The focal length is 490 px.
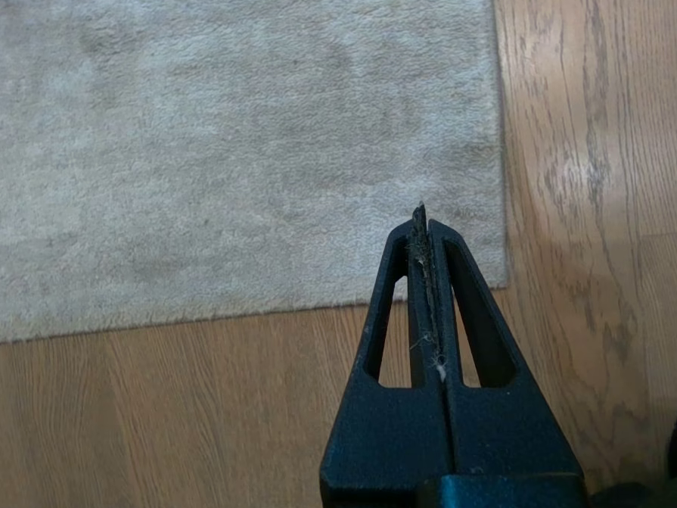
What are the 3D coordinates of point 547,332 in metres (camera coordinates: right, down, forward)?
(0.244, 0.092, 0.547)

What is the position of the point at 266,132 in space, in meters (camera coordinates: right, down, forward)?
(-0.080, -0.137, 0.559)

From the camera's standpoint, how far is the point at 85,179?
0.591 metres

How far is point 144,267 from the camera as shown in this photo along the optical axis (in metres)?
0.592

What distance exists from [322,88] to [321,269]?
0.203 metres

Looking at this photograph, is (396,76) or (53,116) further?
(53,116)

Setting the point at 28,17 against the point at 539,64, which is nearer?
the point at 539,64

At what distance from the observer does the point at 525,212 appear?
0.539 metres

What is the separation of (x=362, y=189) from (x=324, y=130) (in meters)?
0.079

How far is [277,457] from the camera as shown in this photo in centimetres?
59.8

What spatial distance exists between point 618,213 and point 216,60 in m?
0.486

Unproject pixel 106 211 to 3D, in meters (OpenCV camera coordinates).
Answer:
(-0.270, -0.049, 0.591)

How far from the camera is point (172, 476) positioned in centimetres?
62.5

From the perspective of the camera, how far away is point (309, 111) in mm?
551

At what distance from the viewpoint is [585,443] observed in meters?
0.551

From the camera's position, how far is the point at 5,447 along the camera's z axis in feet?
2.174

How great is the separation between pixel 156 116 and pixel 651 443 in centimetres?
69.5

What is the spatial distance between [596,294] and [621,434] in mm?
173

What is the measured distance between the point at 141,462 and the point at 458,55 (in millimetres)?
625

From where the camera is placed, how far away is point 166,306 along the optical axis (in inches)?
23.34
